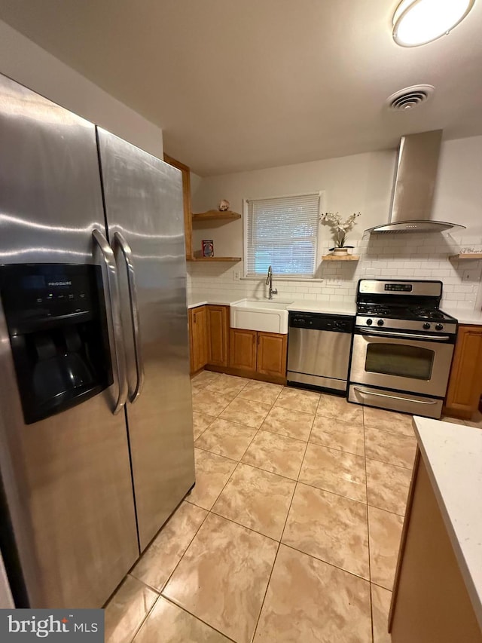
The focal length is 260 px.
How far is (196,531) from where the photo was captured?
4.67ft

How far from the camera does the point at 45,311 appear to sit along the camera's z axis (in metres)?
0.76

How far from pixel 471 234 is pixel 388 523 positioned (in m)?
2.69

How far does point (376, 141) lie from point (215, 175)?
75.5 inches

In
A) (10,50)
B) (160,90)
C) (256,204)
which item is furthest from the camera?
(256,204)

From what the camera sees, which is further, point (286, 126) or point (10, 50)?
point (286, 126)

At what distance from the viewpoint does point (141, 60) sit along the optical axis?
1.54m

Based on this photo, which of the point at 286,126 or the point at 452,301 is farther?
the point at 452,301

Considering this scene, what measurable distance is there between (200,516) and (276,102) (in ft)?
9.22

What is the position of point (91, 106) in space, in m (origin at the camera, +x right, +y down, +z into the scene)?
(-1.00, -1.44, 1.75)

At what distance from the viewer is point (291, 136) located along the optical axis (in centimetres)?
244

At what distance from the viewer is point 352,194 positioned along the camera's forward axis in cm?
291

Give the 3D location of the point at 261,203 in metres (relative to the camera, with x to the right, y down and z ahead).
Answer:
(0.26, -1.51, 3.34)

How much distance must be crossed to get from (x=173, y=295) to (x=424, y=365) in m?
2.39

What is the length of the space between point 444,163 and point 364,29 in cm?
181

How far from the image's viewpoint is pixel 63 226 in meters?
0.78

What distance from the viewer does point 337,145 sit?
260 centimetres

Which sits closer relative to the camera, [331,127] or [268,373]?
[331,127]

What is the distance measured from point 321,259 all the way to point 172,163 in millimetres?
2001

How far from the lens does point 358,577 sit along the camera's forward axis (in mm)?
1222

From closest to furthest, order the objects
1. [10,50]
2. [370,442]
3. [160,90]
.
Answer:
[10,50] → [160,90] → [370,442]

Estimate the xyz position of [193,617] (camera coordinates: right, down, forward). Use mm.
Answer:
(-197, 1217, 1078)

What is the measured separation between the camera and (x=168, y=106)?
1.97m
